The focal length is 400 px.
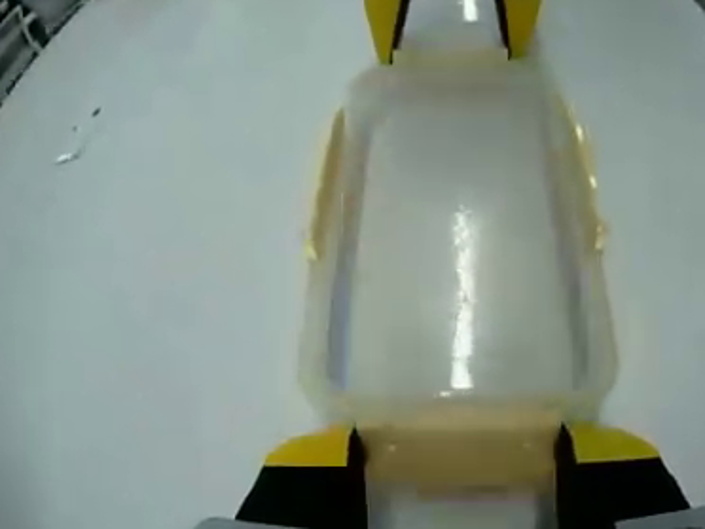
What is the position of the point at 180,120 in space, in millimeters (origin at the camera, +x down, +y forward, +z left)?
(-102, 269, 134)

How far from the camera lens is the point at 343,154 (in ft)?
0.667

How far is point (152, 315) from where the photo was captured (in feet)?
0.651

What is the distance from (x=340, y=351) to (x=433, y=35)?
0.218 meters

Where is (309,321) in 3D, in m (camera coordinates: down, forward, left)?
(0.024, 0.170, 0.019)

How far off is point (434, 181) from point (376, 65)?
0.356ft

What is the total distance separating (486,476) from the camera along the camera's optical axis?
117 millimetres

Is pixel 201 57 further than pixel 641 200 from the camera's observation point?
Yes

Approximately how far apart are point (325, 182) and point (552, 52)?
0.171 meters

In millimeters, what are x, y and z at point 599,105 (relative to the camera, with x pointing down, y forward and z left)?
(-92, 185, -138)

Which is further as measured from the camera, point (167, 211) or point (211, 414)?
point (167, 211)

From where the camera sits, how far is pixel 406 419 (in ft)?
0.433

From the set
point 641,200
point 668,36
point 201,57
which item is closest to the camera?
point 641,200

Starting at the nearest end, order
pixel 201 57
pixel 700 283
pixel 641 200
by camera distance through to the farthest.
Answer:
pixel 700 283 → pixel 641 200 → pixel 201 57

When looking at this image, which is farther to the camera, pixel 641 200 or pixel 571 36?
pixel 571 36

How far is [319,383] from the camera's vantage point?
0.158 meters

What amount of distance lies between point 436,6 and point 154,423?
0.332 meters

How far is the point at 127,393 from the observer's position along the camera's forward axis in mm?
183

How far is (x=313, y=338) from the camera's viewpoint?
16.6cm

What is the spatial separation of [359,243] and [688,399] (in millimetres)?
158

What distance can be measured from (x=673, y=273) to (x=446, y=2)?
25.9 cm

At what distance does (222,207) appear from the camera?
0.710ft

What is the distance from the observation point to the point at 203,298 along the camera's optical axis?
19.4 cm
